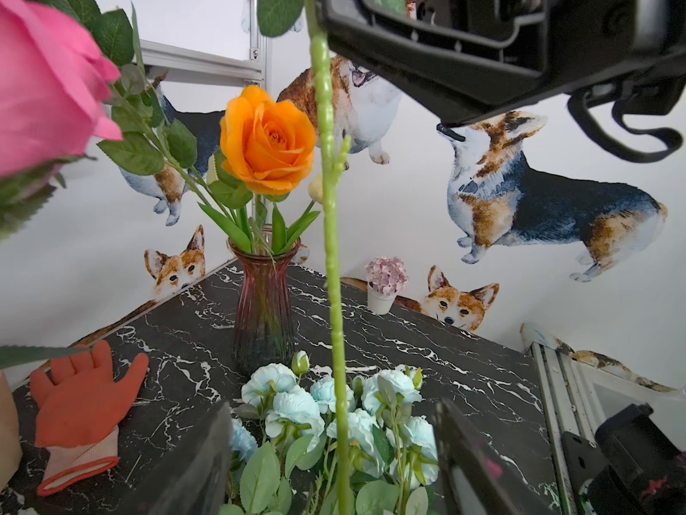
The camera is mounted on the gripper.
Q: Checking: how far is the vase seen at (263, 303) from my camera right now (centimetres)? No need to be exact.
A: I'd estimate 40 cm.
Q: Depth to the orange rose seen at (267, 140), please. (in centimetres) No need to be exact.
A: 20 cm or so.
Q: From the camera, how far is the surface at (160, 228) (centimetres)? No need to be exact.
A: 56 cm from the camera.
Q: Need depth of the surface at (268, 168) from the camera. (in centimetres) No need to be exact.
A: 21 cm or so.
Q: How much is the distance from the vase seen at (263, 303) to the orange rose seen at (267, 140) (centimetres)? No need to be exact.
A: It comes to 25 cm.
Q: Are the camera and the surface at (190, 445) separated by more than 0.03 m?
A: yes
